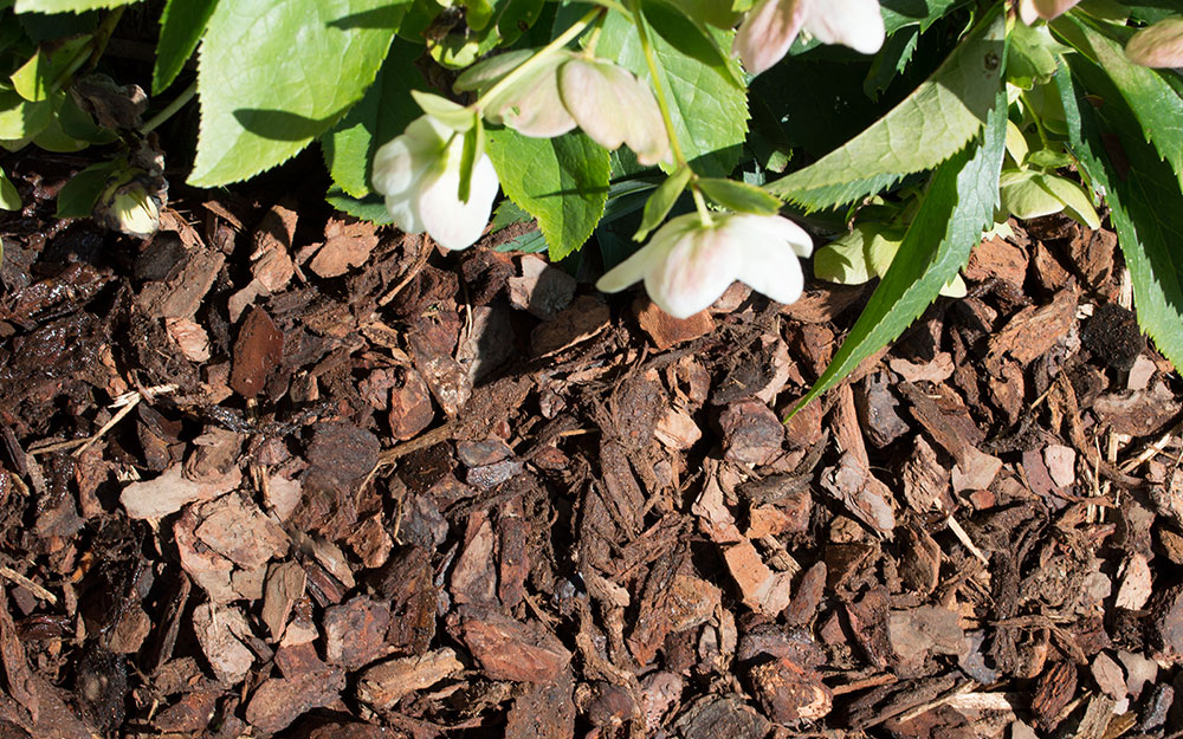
Question: Find the depth of the drooping flower at [574, 101].
Answer: Around 28.0 centimeters

Question: Between the green leaf at [929, 248] and the white flower at [715, 260], what's closest to the camera?
Answer: The white flower

Question: Would you say the surface at [973, 57] lies more than 56 centimeters from where the camera is?
Answer: Nope

Question: Which of the surface at [427, 574] or the surface at [243, 156] is the shorter distance from the camera?
Answer: The surface at [243, 156]

Question: Please give distance of the white flower at [715, 260] from the green leaf at [929, 248].
Answer: Around 10.4 centimeters

